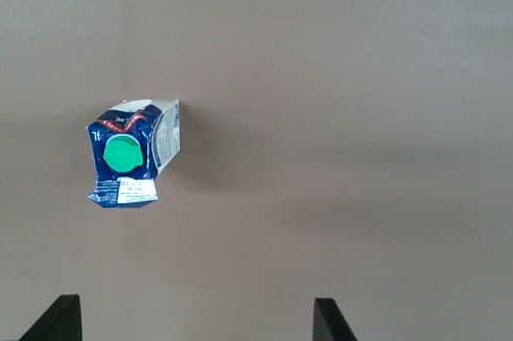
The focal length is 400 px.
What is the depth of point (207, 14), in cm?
49.8
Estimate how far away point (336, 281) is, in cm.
60.2
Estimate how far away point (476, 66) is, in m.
0.516
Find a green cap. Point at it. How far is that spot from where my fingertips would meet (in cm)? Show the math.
Where the fingertips would meet: pixel (201, 307), depth ~ 16.4 cm
Green cap: pixel (124, 156), depth ~ 34.9 cm
Ahead = object depth - fingertip depth = 34.9 - 16.4 = 18.5 cm
Right of the fingertips ~ -8.0 cm
Down from the fingertips ~ -6.6 cm
Total distance = sqrt(ahead**2 + right**2 + down**2) = sqrt(18.5**2 + (-8.0)**2 + (-6.6)**2) = 21.2 cm
